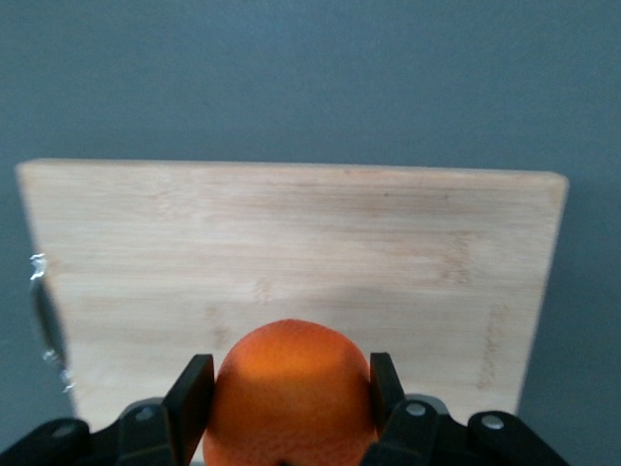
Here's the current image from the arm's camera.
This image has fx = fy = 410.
Along the camera's viewing axis, the orange seen at (x=286, y=400) is 13.3 cm out.
The distance from the camera to the spot at pixel (x=323, y=330) is 16.4 cm.
The z-distance from the camera to the spot at pixel (x=584, y=169) is 24.2 cm.
In the comparison between the spot at pixel (x=480, y=232) and the spot at pixel (x=35, y=255), the closer to the camera is the spot at pixel (x=480, y=232).
Measured from the camera, the farther of the spot at pixel (x=128, y=443) and the spot at pixel (x=616, y=211) is the spot at pixel (x=616, y=211).
The distance from the camera to the spot at pixel (x=305, y=19) is 22.6 cm.
The segment joining the spot at pixel (x=584, y=169) and the orange seen at (x=286, y=400) has a length of 22.5 cm.
